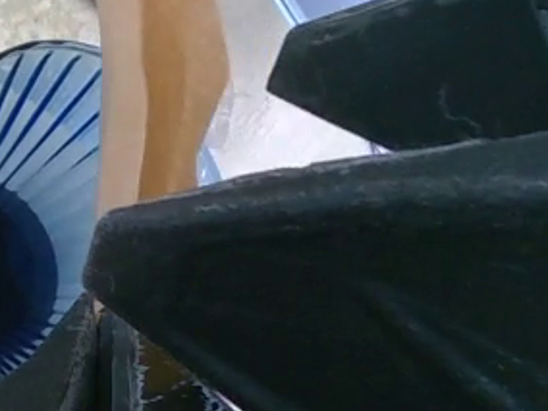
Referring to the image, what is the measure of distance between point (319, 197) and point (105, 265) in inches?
1.14

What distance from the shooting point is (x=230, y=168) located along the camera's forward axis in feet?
1.618

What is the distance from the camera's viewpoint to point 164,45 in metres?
0.126

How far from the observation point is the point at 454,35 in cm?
14.0

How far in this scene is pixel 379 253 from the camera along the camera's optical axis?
78 mm

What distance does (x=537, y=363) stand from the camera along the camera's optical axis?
7.6 centimetres

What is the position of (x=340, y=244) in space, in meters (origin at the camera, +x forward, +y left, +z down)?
(0.079, -0.006, 0.004)

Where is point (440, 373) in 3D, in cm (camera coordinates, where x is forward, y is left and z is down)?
(8.0, -1.5, 1.5)

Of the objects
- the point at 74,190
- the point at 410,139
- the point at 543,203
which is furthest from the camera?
the point at 74,190

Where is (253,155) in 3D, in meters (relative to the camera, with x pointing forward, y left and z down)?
(0.509, 0.014, -0.031)

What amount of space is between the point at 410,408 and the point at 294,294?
16 mm

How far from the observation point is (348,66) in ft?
0.486

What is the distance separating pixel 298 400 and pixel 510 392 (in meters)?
0.022

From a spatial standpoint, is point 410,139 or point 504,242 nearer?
point 504,242

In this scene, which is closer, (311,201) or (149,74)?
(311,201)

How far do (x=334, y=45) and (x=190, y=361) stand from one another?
0.239ft

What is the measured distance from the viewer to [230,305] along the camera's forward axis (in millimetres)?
88

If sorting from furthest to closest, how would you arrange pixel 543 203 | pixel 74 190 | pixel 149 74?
pixel 74 190 > pixel 149 74 > pixel 543 203

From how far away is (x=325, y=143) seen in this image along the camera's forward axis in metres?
0.554

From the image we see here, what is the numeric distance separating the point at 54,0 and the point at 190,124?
33.9cm

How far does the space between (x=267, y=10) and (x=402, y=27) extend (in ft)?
1.366

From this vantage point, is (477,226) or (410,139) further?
(410,139)

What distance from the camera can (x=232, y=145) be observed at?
0.500 metres
